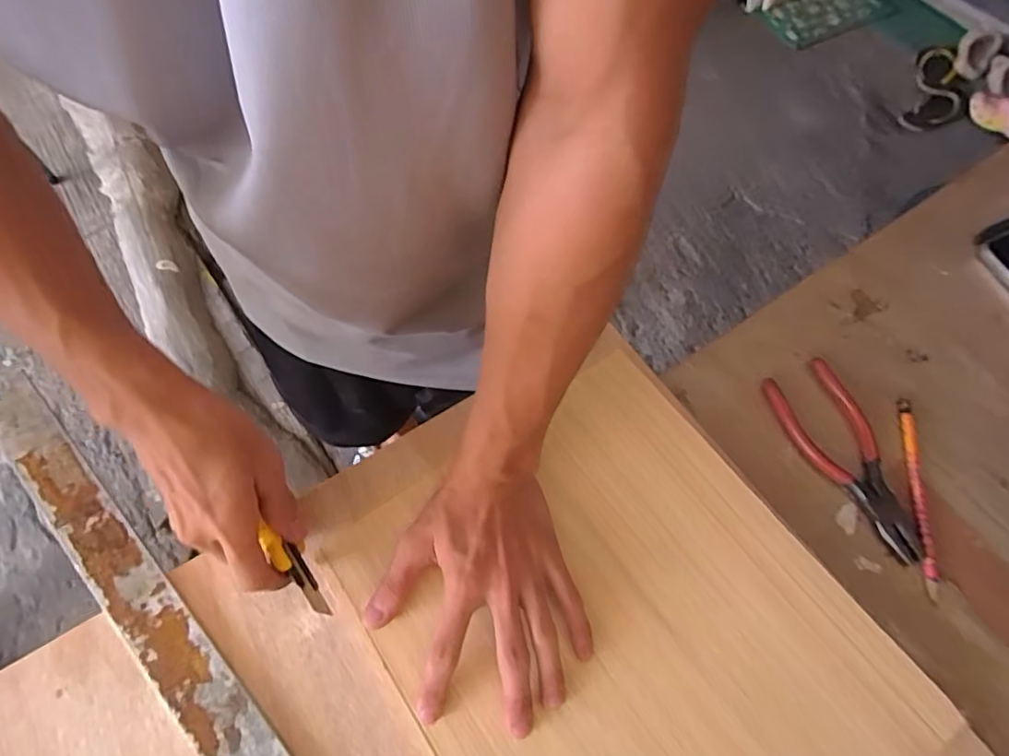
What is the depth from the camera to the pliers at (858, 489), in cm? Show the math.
Edge pixels: (775, 381), (892, 556)
Real size parallel to the image plane ≈ 16.2 cm
Apparent size = sqrt((892 - 775)^2 + (556 - 381)^2) = 211 px
Focal length ≈ 560 px
Distance from the camera = focal length * real size / apparent size = 560 * 16.2 / 211 = 43.0 cm
